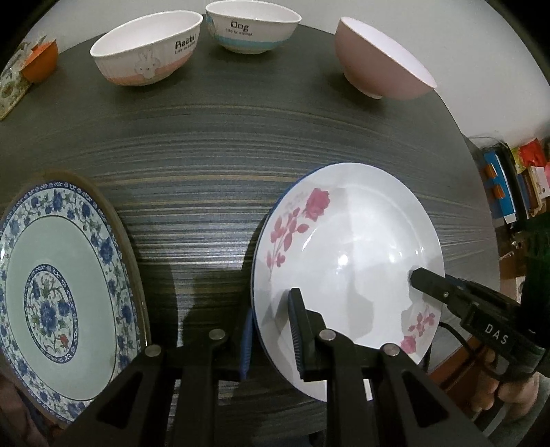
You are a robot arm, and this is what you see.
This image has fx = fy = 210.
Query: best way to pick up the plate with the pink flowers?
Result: Grip it gently by the rim, keep it level
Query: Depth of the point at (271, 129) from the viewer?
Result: 6.3 in.
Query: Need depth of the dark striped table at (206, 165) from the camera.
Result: 5.5 in.
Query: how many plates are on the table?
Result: There are two plates on the table.
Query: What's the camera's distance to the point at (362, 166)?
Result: 5.3 in.
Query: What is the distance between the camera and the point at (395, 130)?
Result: 8.3 in.
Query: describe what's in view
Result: Black gripper fingers reach over a dark wood-grain table holding a white plate with pink flowers, a blue-and-white patterned plate and several bowls along the far edge.
